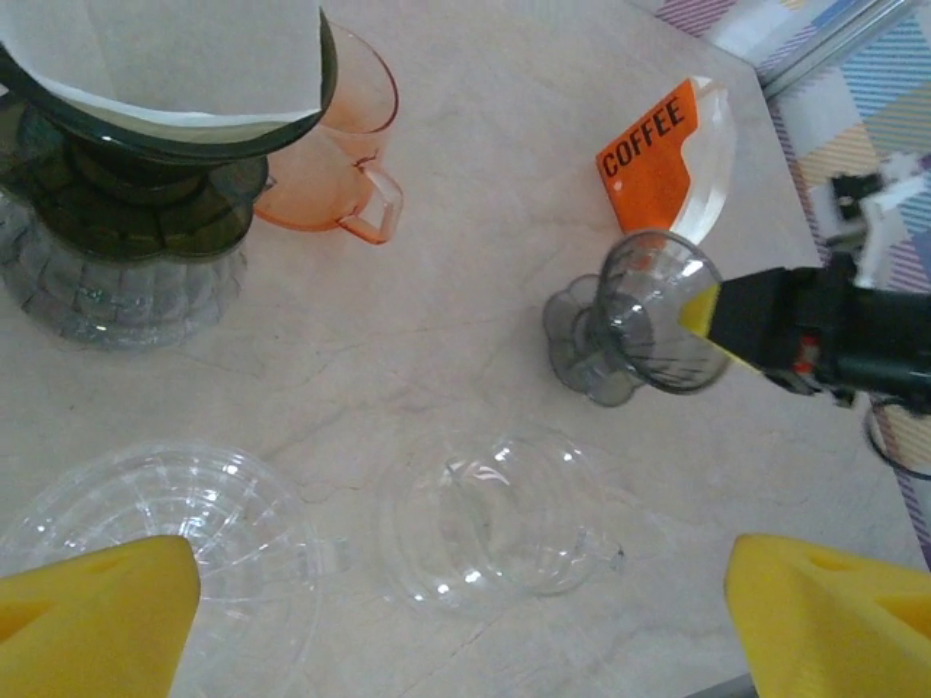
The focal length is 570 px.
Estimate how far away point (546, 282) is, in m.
0.451
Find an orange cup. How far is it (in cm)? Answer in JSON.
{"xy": [328, 162], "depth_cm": 37.5}
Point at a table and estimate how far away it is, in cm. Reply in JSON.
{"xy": [480, 191], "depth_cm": 44.8}
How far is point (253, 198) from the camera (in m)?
0.237
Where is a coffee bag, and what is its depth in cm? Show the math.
Location: (655, 162)
Opposite edges: (605, 148), (732, 163)
Size in the image = √((732 − 605)² + (163 − 148)²) = 128 px
Physical size ≈ 10.9 cm
Distance = focal length × physical size / size in the image = 570 × 10.9 / 128 = 48.5 cm
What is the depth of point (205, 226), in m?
0.222
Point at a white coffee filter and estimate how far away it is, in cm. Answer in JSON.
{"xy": [162, 50], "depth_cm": 15.0}
